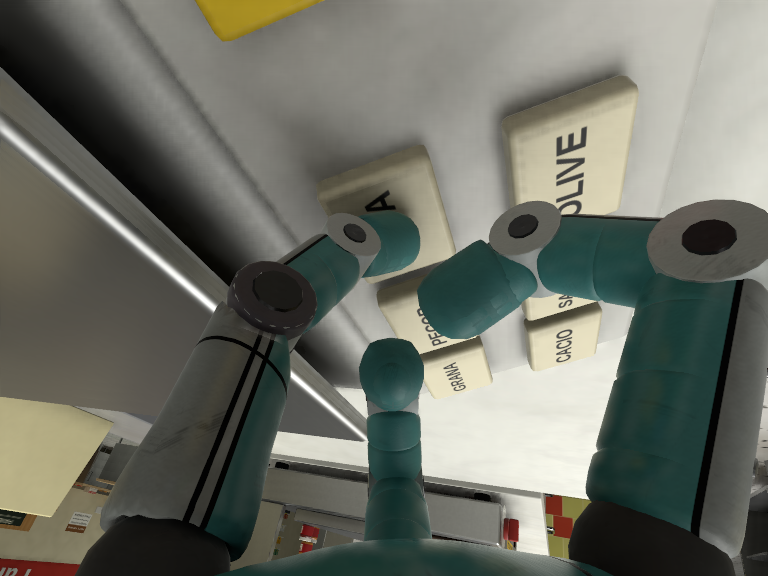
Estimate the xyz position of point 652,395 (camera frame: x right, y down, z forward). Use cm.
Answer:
(3.2, 1.3, 5.2)

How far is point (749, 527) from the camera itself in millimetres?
3259

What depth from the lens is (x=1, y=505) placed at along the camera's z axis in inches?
32.14

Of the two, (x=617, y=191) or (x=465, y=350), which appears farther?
(x=465, y=350)

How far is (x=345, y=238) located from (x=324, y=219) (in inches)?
1.15

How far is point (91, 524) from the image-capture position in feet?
34.052

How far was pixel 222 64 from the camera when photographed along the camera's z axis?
0.087 m

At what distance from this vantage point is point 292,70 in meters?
0.090

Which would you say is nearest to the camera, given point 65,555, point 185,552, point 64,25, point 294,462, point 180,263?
point 185,552

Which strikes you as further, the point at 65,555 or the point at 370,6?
the point at 65,555

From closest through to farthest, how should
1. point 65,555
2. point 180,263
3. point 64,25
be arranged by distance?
1. point 64,25
2. point 180,263
3. point 65,555

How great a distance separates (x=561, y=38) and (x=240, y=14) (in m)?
0.065

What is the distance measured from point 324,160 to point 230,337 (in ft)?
0.188

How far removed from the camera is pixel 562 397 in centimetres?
37.8

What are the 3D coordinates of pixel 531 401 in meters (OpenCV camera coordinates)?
(0.134, 0.103, 0.400)

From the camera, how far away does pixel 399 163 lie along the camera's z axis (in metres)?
0.107

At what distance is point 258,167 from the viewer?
106 mm

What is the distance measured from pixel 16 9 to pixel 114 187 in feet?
0.114

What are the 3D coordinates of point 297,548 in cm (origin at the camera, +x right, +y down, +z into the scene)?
(-368.4, 1109.5, 1870.1)

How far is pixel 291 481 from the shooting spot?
3.165 ft

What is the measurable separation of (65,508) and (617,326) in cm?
1301.2

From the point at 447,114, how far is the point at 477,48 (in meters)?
0.015
